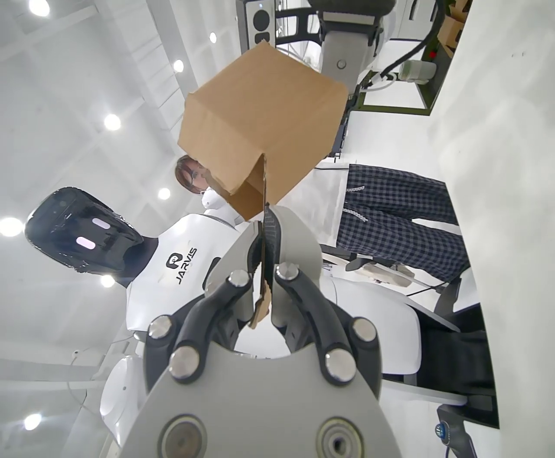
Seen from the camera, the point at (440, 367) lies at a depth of 56.7 cm.
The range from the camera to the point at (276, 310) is 9.0 cm.
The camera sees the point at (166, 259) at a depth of 39.3 cm.
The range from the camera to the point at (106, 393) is 33.9 cm.
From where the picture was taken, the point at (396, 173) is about 77.2 cm away.
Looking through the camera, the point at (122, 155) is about 356.1 cm away.
